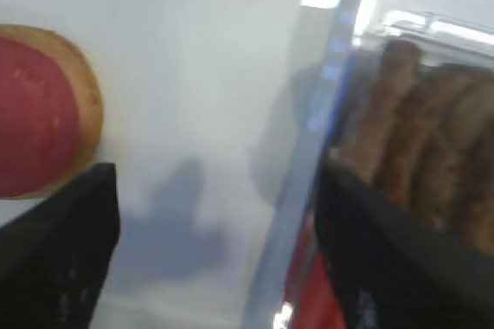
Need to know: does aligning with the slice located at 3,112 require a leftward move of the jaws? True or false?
True.
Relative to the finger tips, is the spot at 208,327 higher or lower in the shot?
Lower.
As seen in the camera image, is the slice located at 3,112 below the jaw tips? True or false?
False.
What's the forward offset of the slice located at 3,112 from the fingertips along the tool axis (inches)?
4.0 in.
